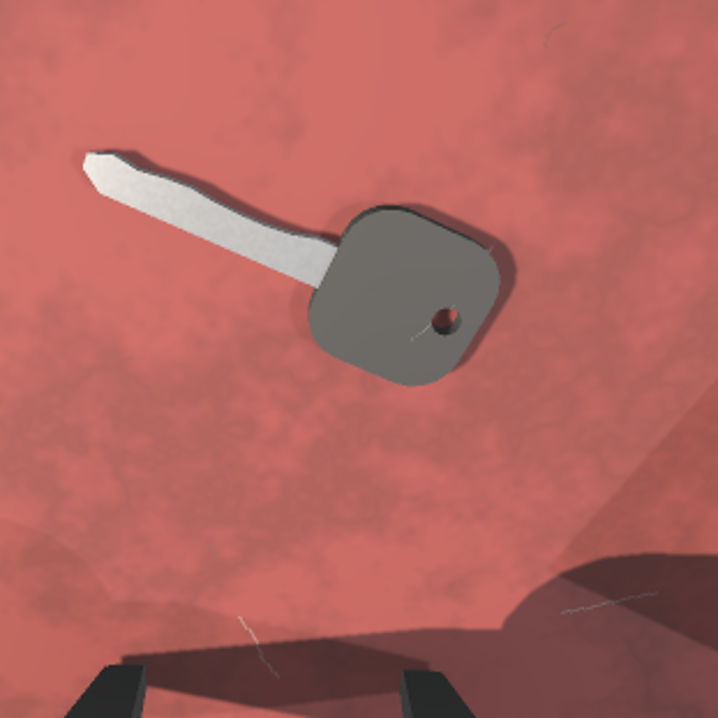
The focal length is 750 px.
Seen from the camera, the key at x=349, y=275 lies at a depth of 9.9cm.
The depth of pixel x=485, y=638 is 13.2cm.
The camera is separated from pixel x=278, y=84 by 9.1cm.
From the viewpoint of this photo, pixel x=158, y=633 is 12.6cm away.
